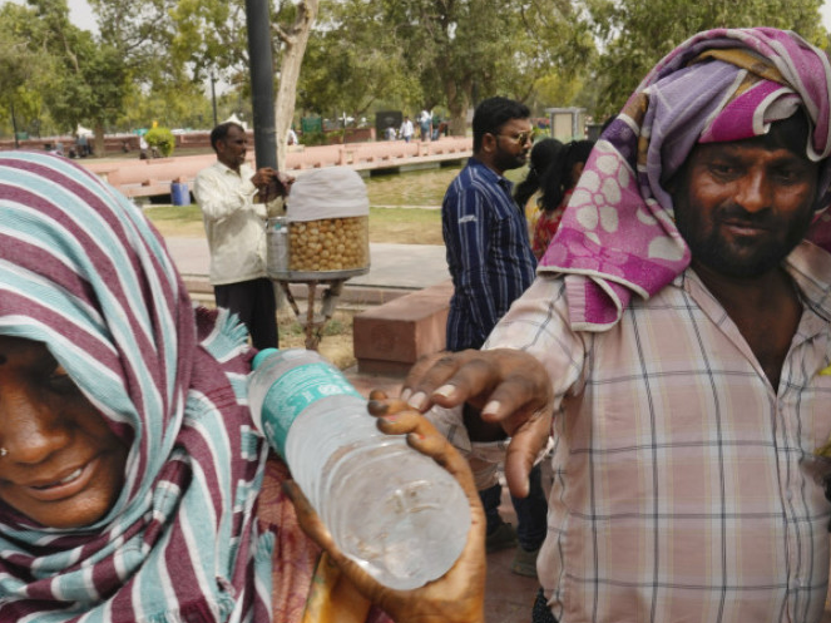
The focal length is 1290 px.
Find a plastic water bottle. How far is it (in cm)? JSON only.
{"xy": [357, 473], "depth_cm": 99.7}
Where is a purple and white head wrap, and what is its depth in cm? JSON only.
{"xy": [662, 141], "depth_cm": 136.4}
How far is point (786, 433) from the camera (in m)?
1.367
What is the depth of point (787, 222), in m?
1.363
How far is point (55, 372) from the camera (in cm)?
105.7
